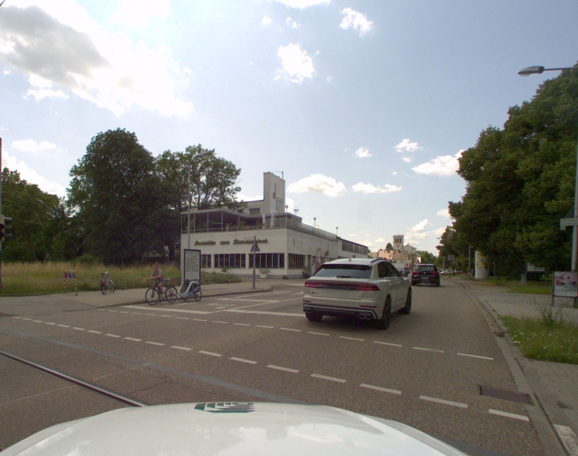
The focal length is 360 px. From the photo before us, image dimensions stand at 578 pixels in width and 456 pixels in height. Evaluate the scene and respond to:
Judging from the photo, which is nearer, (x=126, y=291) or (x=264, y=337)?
(x=264, y=337)

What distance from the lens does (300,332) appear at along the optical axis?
26.4 ft

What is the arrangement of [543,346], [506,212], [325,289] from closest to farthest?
[543,346], [325,289], [506,212]

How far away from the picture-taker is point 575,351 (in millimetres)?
6953

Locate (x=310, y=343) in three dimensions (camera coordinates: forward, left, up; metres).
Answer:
(7.09, -0.37, -2.24)

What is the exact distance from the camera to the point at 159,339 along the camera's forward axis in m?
6.92

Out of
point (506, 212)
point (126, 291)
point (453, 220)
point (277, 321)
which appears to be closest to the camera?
point (277, 321)

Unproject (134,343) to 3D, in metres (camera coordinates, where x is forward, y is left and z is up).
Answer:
(6.40, 3.01, -2.20)

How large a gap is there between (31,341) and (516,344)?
947 centimetres

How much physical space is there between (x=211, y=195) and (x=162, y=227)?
16.5 metres

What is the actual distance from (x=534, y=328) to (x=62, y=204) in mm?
64778

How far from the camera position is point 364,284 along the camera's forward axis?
330 inches

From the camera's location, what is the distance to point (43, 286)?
51.5 feet

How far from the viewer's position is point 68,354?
5454mm

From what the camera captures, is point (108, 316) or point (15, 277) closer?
point (108, 316)

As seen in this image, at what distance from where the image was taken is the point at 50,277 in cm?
1744

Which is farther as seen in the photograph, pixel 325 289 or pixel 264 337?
pixel 325 289

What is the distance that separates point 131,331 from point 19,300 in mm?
9088

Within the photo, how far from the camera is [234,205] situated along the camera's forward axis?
5779 cm

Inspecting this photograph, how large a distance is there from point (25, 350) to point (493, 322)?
11.4 metres

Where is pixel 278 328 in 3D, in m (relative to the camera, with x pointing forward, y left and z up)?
(8.55, 0.30, -2.37)

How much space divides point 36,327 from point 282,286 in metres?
19.7

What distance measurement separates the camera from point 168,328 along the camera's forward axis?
8.20m
